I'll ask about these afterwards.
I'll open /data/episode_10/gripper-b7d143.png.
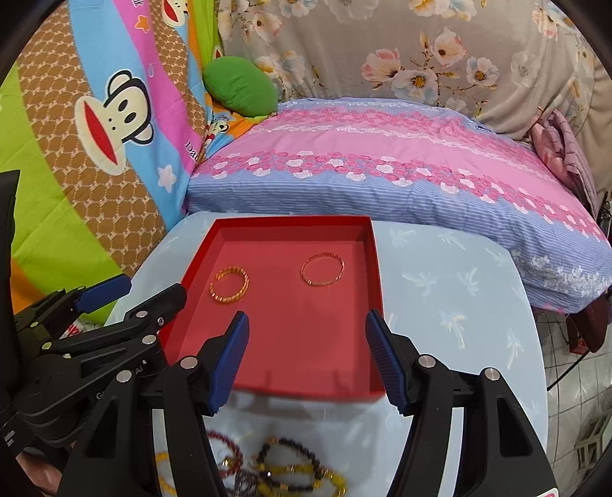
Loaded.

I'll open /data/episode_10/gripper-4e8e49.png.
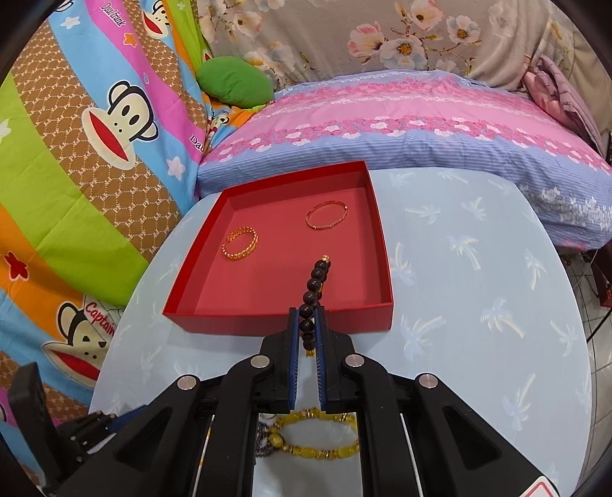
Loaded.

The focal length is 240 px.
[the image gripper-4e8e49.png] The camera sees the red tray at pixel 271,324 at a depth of 21 centimeters.
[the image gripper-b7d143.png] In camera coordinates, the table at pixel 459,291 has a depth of 28 centimeters.
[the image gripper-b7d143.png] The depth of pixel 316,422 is 19 centimeters.
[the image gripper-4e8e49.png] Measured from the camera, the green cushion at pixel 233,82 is 71 centimeters away.
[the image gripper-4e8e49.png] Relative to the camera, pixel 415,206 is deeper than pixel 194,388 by 24 centimeters.
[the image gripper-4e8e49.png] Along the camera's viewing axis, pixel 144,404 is 20 centimeters out.
